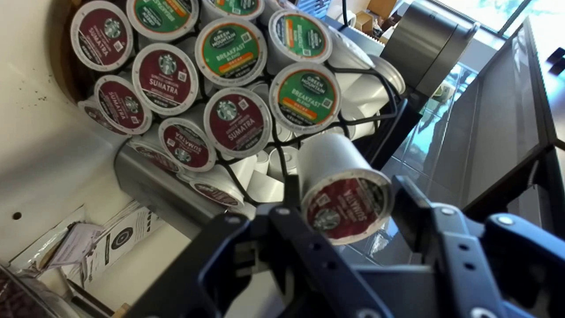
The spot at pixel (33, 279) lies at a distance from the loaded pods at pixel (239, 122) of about 32.9 cm.
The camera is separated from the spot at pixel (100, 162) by 40.2 cm.
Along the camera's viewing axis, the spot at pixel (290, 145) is 23.3 cm out.
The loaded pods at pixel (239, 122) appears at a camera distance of 22.6 cm.
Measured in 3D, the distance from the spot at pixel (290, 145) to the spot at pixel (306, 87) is 4.3 cm.
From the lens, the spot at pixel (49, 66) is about 27.2 cm away.
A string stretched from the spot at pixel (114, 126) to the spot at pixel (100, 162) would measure 14.8 cm.
